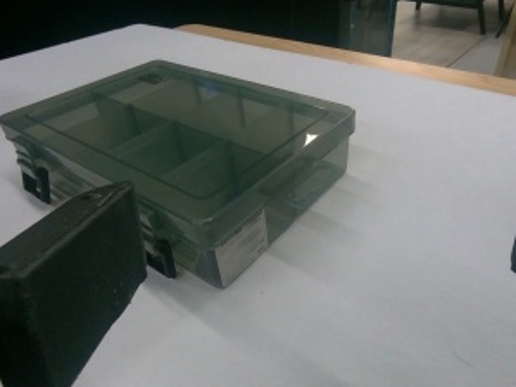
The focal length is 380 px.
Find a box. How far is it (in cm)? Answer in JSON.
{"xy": [175, 152], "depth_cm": 20.9}
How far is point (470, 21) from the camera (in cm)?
319.1
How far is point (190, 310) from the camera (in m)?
0.177
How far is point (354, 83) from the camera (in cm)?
38.8
